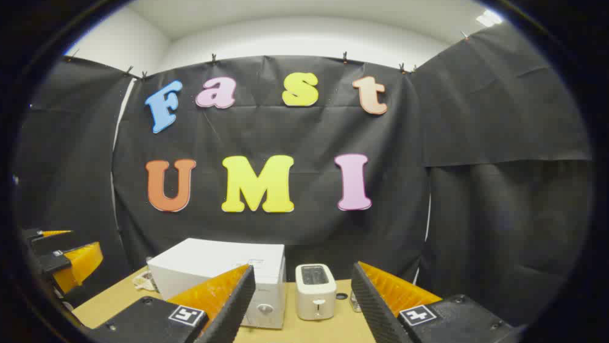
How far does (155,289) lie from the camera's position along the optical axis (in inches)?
17.85

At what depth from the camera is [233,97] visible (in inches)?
37.80

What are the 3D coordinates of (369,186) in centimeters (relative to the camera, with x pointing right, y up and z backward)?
(32.8, -8.1, -93.5)

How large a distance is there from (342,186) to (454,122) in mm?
689

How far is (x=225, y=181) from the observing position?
908 mm

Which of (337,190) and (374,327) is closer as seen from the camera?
(374,327)

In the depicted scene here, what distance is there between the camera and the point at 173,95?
0.866 meters

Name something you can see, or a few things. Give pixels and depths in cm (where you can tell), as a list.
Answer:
- small jar [354,301]
- microwave [209,268]: 44.1 cm
- white toaster [315,300]: 47.4 cm

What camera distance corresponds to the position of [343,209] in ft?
3.022

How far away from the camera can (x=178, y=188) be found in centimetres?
84.4

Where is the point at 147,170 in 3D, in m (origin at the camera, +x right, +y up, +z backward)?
(-0.868, 0.037, -0.822)

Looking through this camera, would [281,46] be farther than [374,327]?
Yes

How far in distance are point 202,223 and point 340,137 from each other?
2.782ft

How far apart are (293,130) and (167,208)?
2.651ft

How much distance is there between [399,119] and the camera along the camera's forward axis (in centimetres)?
97.2

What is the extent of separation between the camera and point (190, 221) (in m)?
0.828

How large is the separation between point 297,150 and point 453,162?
78.0cm
